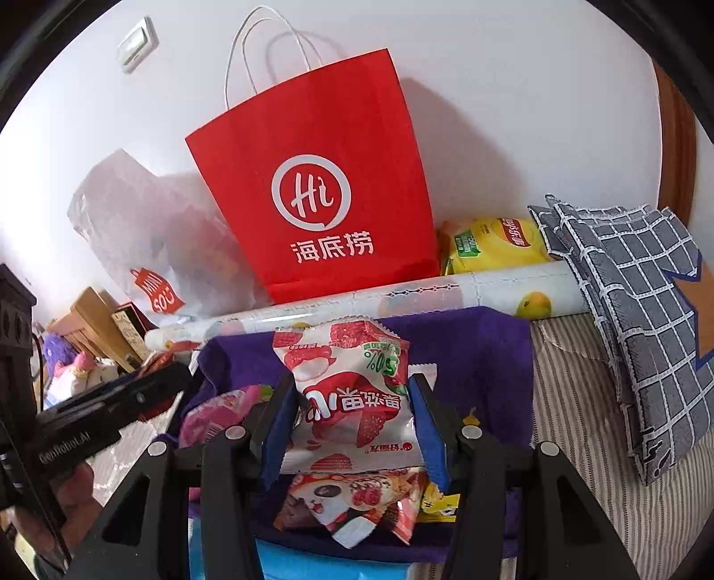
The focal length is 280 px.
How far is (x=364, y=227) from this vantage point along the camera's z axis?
26.9 cm

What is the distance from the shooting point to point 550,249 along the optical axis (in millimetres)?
267

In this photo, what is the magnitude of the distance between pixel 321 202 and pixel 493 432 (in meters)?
0.253

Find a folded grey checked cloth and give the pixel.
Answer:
(638,304)

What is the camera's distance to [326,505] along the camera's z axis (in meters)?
0.127

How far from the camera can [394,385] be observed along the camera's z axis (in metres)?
0.108

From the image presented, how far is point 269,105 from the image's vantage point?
189mm

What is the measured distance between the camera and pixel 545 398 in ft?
0.616

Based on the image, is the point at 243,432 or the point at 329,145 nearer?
the point at 243,432

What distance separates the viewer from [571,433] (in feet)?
0.507

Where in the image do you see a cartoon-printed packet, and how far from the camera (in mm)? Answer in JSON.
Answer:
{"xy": [352, 495], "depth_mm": 130}

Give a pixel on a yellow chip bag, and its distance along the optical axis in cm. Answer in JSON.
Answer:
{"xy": [496, 243], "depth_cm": 28.9}

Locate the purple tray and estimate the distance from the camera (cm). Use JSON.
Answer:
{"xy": [482, 357], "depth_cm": 22.0}

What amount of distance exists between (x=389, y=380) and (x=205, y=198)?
403 millimetres

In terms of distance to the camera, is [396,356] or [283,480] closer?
[396,356]

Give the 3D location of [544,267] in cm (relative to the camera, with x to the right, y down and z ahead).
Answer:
(20.0, -4.5, 23.5)

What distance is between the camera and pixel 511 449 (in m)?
0.069

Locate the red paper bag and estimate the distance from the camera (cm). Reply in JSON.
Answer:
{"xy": [321, 188], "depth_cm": 24.7}

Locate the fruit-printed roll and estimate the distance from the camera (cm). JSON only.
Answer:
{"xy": [446, 285], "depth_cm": 25.7}

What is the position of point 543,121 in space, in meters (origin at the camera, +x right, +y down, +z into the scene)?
(0.244, -0.243, 0.224)

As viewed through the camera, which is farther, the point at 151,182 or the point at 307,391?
the point at 151,182

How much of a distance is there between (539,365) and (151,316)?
56.2 cm

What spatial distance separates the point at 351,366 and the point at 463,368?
16.0 cm
